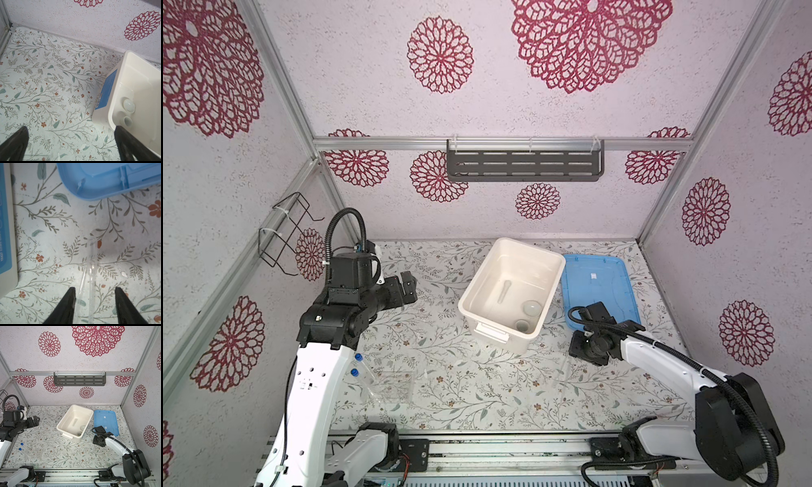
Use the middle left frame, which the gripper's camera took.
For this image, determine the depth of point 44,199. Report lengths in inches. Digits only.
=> 5.4
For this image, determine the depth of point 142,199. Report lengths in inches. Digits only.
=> 3.7
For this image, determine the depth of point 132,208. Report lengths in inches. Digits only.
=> 3.9
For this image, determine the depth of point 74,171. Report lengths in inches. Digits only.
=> 4.3
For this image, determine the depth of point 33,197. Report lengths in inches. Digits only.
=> 5.6
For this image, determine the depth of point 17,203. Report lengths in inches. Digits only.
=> 6.1
